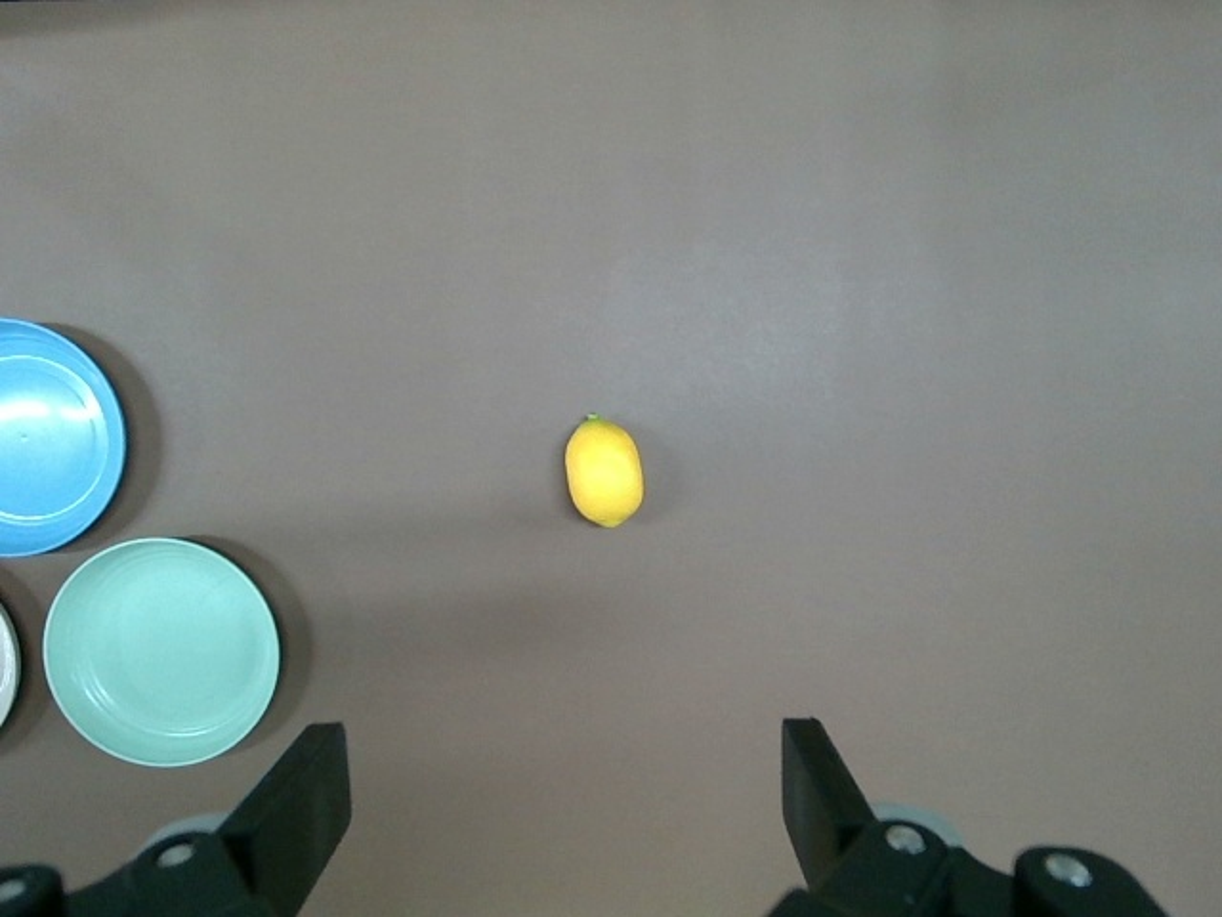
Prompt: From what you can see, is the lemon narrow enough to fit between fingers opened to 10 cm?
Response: Yes.

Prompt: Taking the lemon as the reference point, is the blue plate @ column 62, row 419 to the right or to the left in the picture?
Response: Left.

